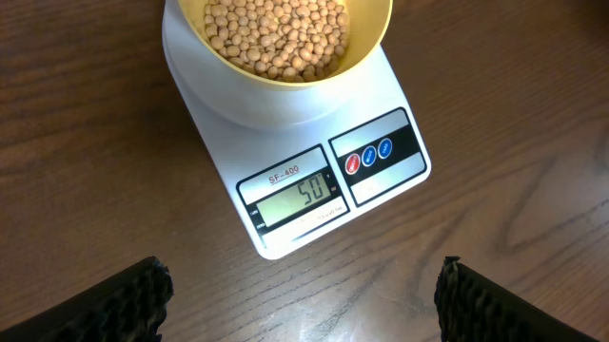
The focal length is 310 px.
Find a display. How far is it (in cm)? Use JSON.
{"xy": [297, 198], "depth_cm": 22.3}
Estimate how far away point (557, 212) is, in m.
0.288
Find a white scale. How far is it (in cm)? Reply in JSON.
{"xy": [311, 167], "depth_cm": 22.5}
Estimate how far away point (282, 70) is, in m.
0.194
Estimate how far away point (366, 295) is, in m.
0.246
